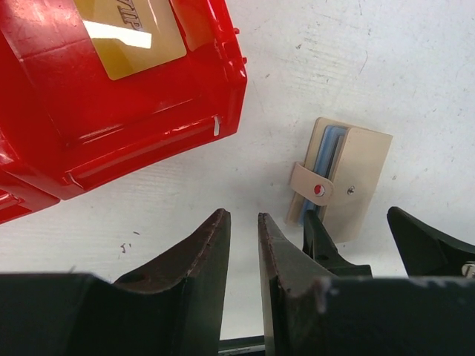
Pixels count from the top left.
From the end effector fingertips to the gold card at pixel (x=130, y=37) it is 14.3 centimeters.
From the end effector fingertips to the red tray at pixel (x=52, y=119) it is 14.9 centimeters.
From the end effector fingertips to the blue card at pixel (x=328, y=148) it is 15.5 centimeters.
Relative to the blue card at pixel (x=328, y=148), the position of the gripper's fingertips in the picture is lower.
